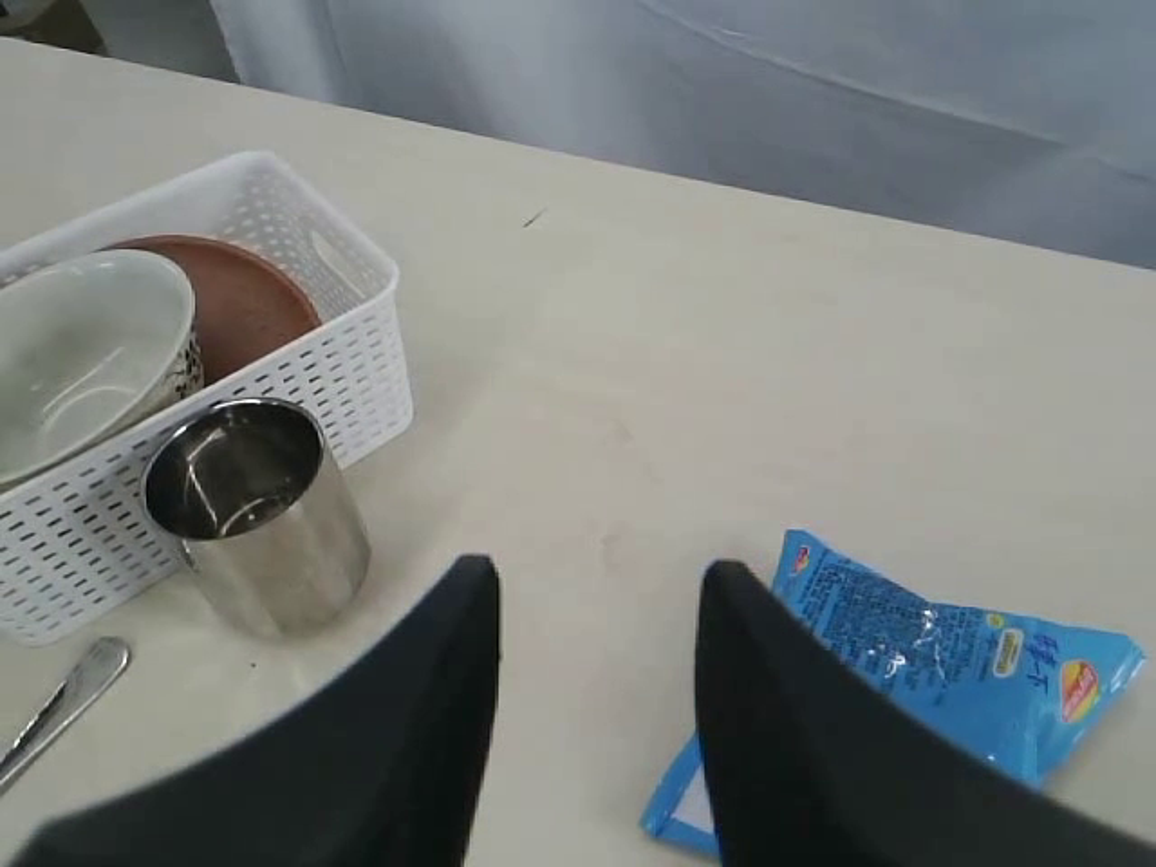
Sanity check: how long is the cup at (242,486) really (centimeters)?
About 9.4 cm.
